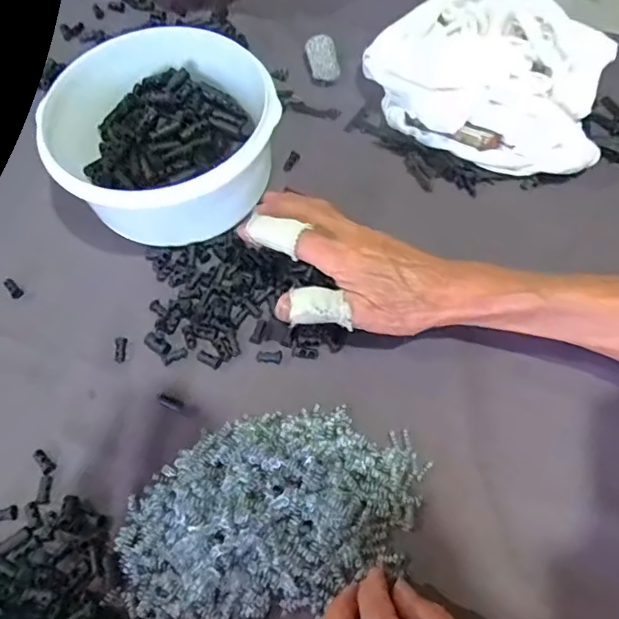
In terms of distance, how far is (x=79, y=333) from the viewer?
0.384 meters

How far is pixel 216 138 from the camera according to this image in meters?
0.416

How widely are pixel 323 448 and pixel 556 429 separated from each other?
0.482ft

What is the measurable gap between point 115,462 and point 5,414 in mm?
89

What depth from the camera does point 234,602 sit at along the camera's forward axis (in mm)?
291

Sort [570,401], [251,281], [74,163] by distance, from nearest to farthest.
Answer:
[570,401] < [251,281] < [74,163]

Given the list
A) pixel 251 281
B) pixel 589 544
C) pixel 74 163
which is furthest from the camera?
pixel 74 163

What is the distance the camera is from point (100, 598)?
295mm

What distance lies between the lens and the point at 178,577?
0.969 ft

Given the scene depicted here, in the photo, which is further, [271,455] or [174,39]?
[174,39]

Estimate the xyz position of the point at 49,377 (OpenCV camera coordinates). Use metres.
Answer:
(-0.182, 0.048, 0.370)

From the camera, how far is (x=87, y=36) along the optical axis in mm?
523

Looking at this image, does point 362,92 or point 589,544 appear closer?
point 589,544

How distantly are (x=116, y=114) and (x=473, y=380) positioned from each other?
344 mm

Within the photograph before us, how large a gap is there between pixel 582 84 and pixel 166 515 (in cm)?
44.3

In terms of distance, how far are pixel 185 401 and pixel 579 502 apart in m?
0.251

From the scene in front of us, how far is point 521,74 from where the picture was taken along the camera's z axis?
0.404m

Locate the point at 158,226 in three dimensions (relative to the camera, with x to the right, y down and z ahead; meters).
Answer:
(-0.113, -0.062, 0.397)

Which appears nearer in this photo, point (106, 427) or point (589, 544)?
point (589, 544)

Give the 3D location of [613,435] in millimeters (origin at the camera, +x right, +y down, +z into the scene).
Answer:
(188, 78, 327)

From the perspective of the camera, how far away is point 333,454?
323 millimetres

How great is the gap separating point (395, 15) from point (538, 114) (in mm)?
190

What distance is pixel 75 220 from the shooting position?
1.359ft
